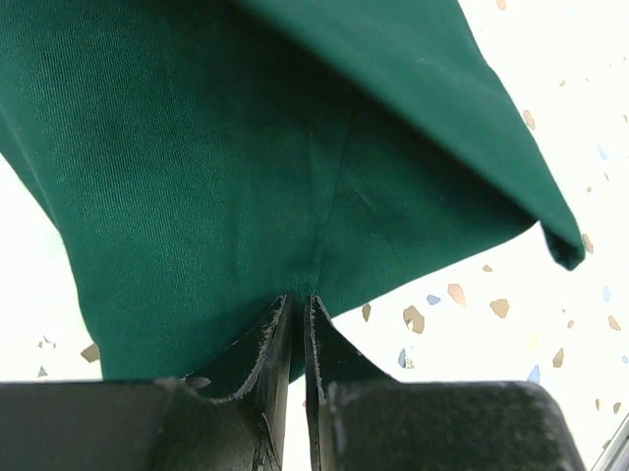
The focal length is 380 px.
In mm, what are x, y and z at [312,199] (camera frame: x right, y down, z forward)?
(-4, -19, 187)

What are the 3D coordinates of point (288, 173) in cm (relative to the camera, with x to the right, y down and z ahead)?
(-1.5, -3.1, 18.3)

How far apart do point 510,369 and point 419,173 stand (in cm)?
15.6

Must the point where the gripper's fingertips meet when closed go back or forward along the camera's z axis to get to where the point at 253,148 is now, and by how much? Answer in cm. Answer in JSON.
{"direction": "forward", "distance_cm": 2.6}

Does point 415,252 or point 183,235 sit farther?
point 415,252

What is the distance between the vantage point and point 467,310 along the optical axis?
0.26 m

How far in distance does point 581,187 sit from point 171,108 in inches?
13.79

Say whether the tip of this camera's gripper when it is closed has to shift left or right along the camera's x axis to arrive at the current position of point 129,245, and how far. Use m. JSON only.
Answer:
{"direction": "left", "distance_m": 0.063}

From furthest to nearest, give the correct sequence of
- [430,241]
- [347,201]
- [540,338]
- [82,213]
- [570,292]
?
[570,292]
[540,338]
[430,241]
[347,201]
[82,213]

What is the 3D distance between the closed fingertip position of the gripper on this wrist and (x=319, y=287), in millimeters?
34

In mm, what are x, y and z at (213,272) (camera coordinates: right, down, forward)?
(-42, 13, 151)

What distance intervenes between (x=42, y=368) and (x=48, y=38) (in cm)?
12.6

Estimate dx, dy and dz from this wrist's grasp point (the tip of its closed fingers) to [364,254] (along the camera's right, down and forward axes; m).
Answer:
(0.031, -0.016, 0.050)

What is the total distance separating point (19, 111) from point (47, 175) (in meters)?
0.02

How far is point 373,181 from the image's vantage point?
0.21m

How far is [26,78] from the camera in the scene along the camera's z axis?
0.14 m

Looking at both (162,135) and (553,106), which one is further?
(553,106)

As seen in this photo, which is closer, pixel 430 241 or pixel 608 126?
pixel 430 241

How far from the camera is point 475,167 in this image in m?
0.23

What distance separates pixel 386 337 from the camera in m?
0.23

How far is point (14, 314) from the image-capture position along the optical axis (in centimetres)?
15.2

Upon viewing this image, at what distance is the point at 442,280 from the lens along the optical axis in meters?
0.25

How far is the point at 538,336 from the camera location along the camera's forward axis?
0.28 m

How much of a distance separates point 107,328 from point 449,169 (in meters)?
0.19

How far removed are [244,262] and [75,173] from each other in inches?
2.79

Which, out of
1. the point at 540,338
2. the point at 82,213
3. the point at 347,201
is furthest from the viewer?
the point at 540,338

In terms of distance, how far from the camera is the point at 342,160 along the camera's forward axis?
0.20 meters
